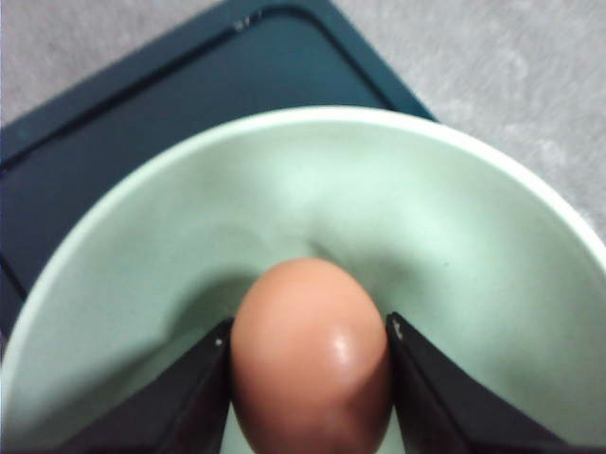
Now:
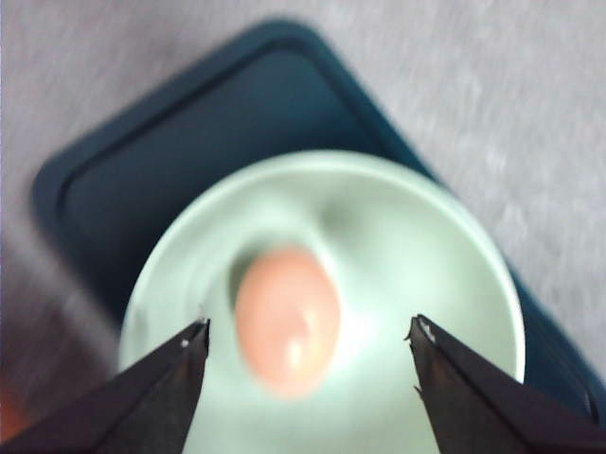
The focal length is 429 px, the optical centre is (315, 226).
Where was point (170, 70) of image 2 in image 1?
[141, 41]
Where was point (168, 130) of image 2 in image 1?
[132, 110]
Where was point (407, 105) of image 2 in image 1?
[437, 86]
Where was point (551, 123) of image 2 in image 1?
out of view
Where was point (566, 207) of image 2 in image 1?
out of view
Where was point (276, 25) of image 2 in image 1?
out of view
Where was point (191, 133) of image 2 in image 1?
[162, 115]
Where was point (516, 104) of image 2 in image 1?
[571, 87]
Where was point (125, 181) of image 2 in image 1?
[72, 173]
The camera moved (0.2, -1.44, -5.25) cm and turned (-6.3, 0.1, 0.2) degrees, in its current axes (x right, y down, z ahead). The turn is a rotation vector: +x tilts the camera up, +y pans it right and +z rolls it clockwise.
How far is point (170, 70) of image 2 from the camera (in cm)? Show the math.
In image 1: (141, 41)
Lens distortion: small
Corrected for the turn = (141, 41) rotated by (6.3, -0.1, -0.2) degrees = (130, -17)
Parallax in y = -17 − 70 = -87 px
Pixels from centre = -17 − 226 = -243 px
Depth = (focal length × move down − pixels from centre × move ahead) / parallax = (429 × (-1.44) − (-243) × (-5.25)) / (-87) = (-617.76 − 1275.75) / (-87) = -1893.51 / (-87) = 21.8 cm
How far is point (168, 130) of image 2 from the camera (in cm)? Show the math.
In image 1: (132, 110)
Lens distortion: small
Corrected for the turn = (132, 110) rotated by (6.3, -0.1, -0.2) degrees = (124, 58)
Parallax in y = 58 − 130 = -72 px
Pixels from centre = 58 − 226 = -168 px
Depth = (focal length × move down − pixels from centre × move ahead) / parallax = (429 × (-1.44) − (-168) × (-5.25)) / (-72) = (-617.76 − 882) / (-72) = -1499.76 / (-72) = 20.8 cm
